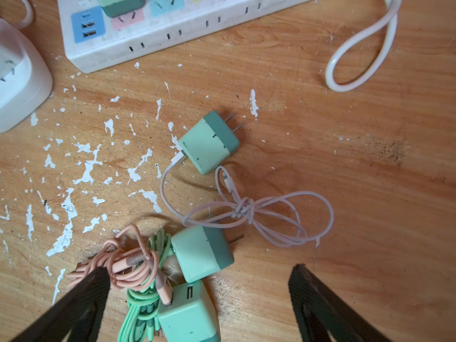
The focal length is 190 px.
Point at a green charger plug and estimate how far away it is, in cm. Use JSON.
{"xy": [187, 319], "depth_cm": 15.2}
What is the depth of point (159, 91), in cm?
21.5
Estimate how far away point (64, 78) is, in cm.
23.0
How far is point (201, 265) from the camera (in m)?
0.164
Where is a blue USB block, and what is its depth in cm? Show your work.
Position in the image: (89, 25)
Endpoints: (72, 29), (103, 19)
Span in the image = sqrt((103 - 72)^2 + (29 - 19)^2) = 33 px
Physical span ≈ 3.4 cm
Depth = focal length * physical span / span in the image = 190 * 3.4 / 33 = 19.6 cm
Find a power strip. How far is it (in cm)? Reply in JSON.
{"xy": [104, 41], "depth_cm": 19.5}
